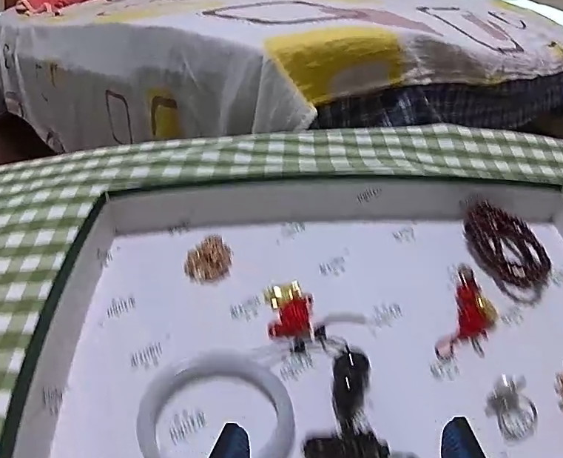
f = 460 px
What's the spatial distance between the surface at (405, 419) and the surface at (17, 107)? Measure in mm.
Somewhere around 1726 millimeters.
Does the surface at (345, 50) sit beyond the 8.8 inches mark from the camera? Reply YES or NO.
YES.
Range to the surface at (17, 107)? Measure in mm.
The camera is 1440 millimeters from the surface at (17, 107).
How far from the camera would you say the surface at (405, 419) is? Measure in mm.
Roughly 182 millimeters.
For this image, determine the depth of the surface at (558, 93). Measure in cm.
The depth is 109.2 centimeters.
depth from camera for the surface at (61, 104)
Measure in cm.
That's 104.5 centimeters.
